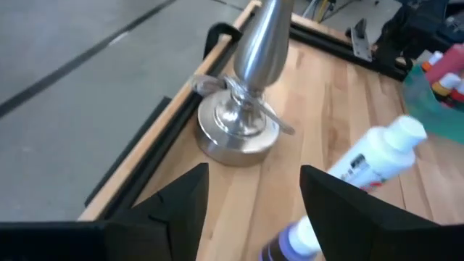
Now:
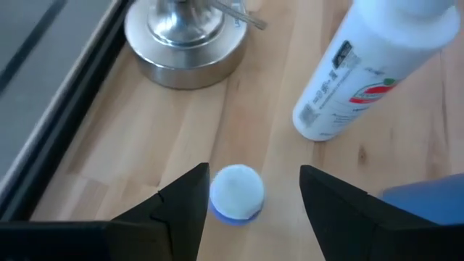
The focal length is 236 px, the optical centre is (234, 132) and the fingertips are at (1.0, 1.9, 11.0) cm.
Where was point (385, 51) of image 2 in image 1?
[383, 163]
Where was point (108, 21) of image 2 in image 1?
[188, 98]
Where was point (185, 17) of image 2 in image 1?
[243, 117]
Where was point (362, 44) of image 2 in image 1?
[371, 157]
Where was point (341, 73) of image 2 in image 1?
[356, 171]
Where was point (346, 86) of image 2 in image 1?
[359, 179]
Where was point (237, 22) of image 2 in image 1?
[271, 128]
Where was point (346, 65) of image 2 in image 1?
[359, 167]
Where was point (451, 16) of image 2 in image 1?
[411, 153]
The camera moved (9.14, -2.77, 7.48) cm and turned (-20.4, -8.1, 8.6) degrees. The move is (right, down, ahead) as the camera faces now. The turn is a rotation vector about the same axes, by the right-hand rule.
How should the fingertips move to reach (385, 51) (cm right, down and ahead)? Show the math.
Match in image 1: (383, 163)
Lens distortion: small
With the camera's turn undone = (383, 163) rotated by (20.4, 8.1, -8.6) degrees = (438, 47)
Shift in x = 438 - 385 = 53 px
Pixels from centre = 438 - 234 = 204 px
Depth = (focal length × move right - pixels from centre × move ahead) / shift = (236 × 9.14 - 204 × 7.48) / 53 = (2157.04 - 1525.92) / 53 = 631.12 / 53 = 11.9 cm
Right of the camera = (x - centre x) × depth / focal length = (385 - 234) × 11.9 / 236 = 7.6 cm
Down from the camera = (y - centre y) × depth / focal length = (51 - 132) × 11.9 / 236 = -4.1 cm
Offset = (right, down, depth) - fingertips = (7.6, -4.1, 11.9) - (1.0, 1.9, 11.0) = (6.6, -6.0, 0.9) cm
Is that point where the fingertips would close? no
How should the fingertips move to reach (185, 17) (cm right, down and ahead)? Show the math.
Match in image 1: (243, 117)
Lens distortion: small
With the camera's turn undone = (243, 117) rotated by (20.4, 8.1, -8.6) degrees = (270, 22)
Shift in x = 270 - 185 = 85 px
Pixels from centre = 270 - 234 = 36 px
Depth = (focal length × move right - pixels from centre × move ahead) / shift = (236 × 9.14 - 36 × 7.48) / 85 = (2157.04 - 269.28) / 85 = 1887.76 / 85 = 22.2 cm
Right of the camera ≈ -4.6 cm
Down from the camera ≈ -11.0 cm
Offset = (right, down, depth) - fingertips = (-4.6, -11.0, 22.2) - (1.0, 1.9, 11.0) = (-5.6, -12.9, 11.2) cm
Is that point where the fingertips would close? no
